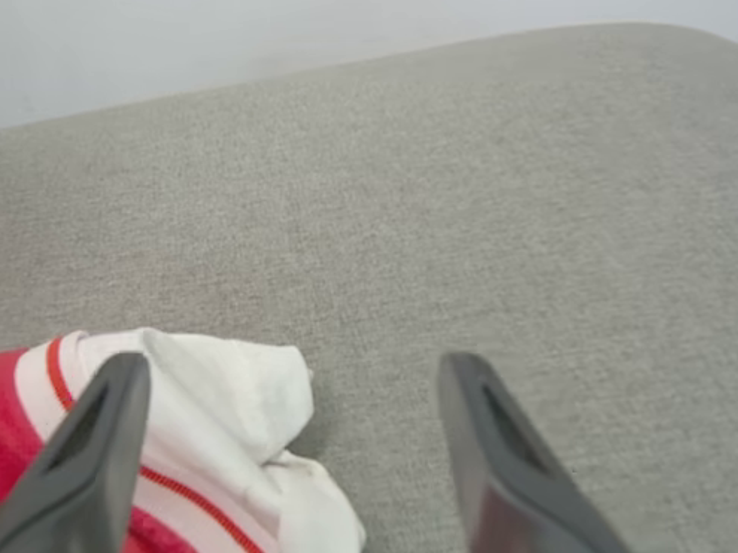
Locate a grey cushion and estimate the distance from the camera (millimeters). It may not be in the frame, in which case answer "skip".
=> (674, 252), 262 millimeters
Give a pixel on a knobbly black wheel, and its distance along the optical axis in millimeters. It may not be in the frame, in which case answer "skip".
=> skip
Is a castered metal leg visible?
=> no
